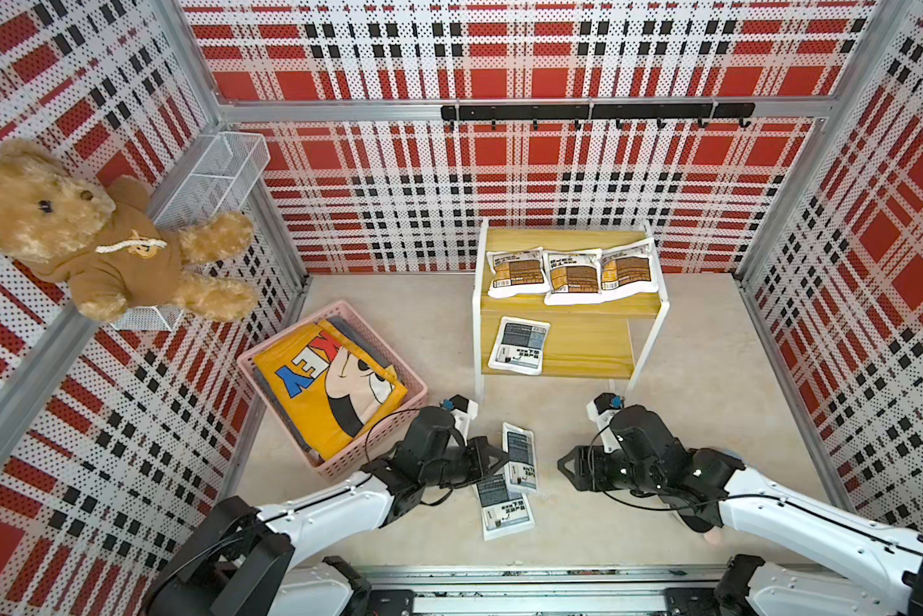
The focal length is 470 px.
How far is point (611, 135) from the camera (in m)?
0.991
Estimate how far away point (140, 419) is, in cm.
73.3
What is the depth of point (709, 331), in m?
1.122
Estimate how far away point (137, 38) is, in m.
0.740
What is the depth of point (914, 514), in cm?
77.7
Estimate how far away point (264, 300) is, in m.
1.127
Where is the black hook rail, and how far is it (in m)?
(700, 112), 0.906 m
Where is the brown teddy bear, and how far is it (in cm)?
(111, 246), 55.6 cm
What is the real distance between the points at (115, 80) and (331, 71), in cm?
32.8
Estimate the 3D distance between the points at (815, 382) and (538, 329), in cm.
62.9
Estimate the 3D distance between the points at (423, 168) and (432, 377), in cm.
47.1
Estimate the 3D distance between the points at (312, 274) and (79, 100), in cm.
65.9
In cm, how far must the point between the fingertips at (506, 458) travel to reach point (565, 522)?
15.0
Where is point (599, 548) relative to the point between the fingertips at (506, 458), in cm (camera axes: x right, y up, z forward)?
16.1, -14.9, -2.5
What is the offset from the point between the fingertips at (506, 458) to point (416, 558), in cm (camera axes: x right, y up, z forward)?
-15.5, -16.1, -3.5
